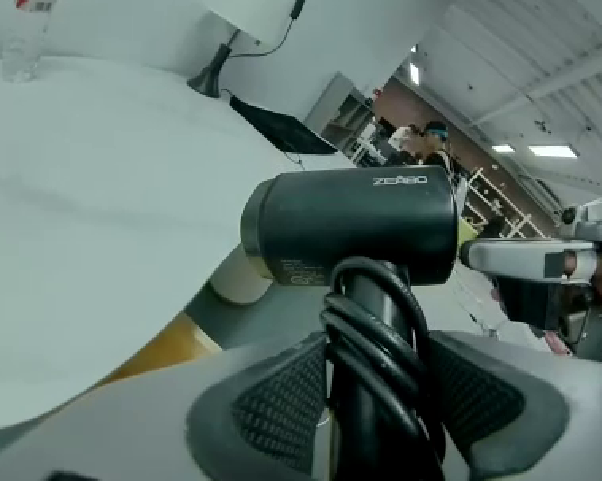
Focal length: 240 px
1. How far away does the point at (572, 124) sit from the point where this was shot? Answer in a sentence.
The camera is separated from the point at (572, 124) by 1.453 metres.
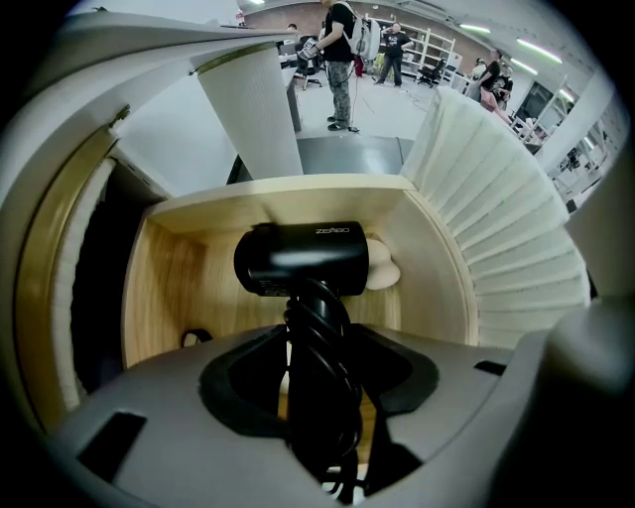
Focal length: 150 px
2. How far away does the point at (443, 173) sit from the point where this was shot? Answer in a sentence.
The camera is separated from the point at (443, 173) by 0.074 metres.
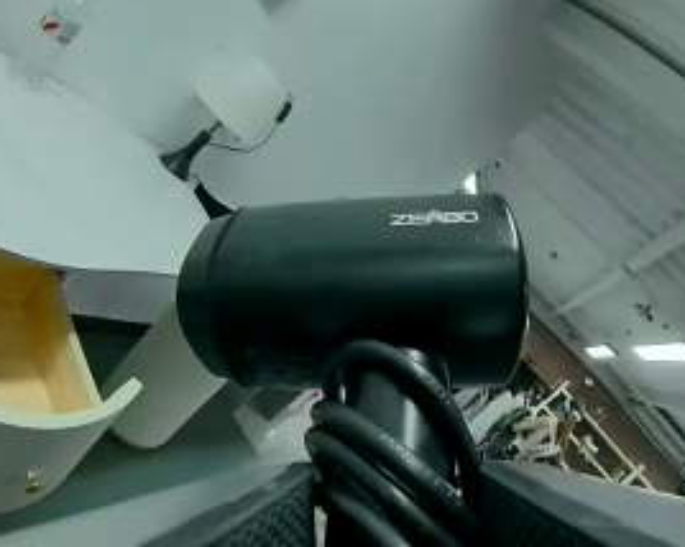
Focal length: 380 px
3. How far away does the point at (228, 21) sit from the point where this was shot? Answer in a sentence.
The camera is separated from the point at (228, 21) by 0.871 metres.
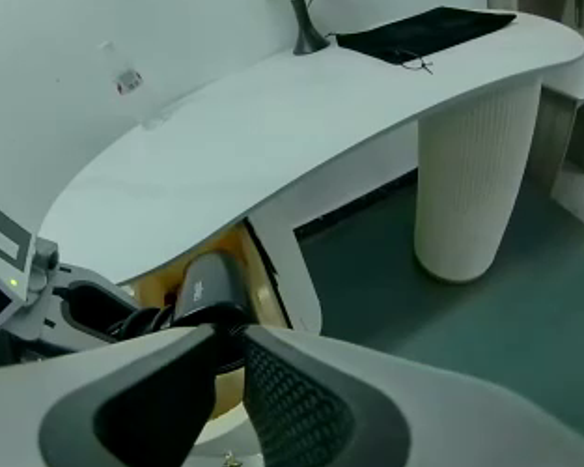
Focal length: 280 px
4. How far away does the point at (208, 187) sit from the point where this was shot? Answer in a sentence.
The camera is separated from the point at (208, 187) by 0.359 metres.
